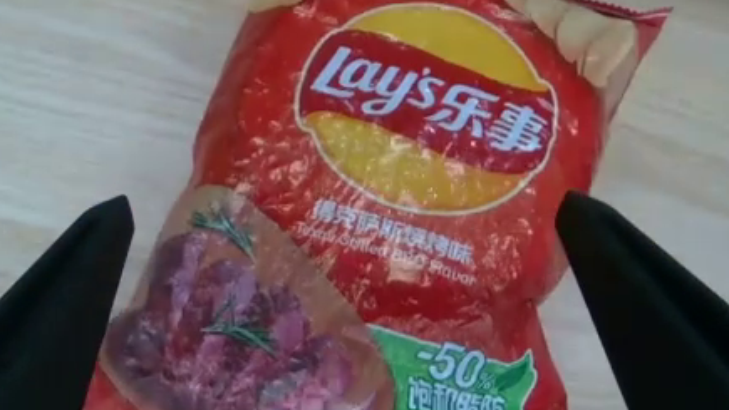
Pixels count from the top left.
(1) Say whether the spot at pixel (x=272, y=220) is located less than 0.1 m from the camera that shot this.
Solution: no
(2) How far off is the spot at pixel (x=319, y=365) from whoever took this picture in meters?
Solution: 0.144
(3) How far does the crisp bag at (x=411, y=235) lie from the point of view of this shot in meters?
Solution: 0.160
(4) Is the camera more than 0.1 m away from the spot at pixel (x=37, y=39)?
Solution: yes
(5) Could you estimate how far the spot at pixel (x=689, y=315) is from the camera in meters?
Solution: 0.092
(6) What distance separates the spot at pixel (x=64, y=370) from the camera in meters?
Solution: 0.081
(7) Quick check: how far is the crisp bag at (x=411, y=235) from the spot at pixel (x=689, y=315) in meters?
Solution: 0.079
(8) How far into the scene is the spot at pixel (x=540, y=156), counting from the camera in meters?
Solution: 0.180
